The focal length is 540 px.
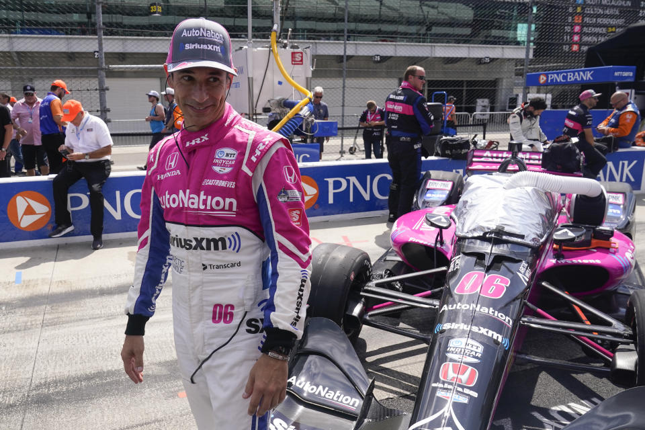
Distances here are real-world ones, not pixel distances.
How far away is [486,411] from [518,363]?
0.69m

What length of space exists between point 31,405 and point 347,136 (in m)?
17.2

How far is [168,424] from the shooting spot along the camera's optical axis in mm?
2961

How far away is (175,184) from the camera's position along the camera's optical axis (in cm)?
181

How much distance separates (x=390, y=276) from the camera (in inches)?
167

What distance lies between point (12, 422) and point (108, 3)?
18.1 m

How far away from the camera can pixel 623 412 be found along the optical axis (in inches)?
73.3

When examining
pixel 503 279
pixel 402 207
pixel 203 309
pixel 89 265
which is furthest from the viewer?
pixel 402 207

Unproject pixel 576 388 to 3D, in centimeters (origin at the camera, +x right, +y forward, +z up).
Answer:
(157, 337, -108)

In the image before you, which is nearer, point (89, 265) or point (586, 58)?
point (89, 265)

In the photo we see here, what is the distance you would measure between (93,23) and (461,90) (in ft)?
54.5

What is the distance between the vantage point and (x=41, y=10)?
58.2ft

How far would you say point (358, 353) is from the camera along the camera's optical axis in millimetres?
3854

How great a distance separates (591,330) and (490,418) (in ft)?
3.04

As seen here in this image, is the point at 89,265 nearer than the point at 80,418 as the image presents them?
No

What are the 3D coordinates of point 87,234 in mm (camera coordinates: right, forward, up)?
(-2792, 6473, -236)

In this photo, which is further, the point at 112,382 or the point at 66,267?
the point at 66,267

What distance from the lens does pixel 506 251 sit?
3.00 meters

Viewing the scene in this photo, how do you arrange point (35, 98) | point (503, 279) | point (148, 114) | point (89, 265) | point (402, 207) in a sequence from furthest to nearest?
point (148, 114) → point (35, 98) → point (402, 207) → point (89, 265) → point (503, 279)

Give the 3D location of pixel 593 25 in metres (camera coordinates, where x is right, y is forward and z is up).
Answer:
(10.15, 20.39, 7.11)

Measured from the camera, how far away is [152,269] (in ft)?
6.59

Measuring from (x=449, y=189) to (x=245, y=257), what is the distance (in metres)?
4.36

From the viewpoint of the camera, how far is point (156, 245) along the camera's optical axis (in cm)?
201
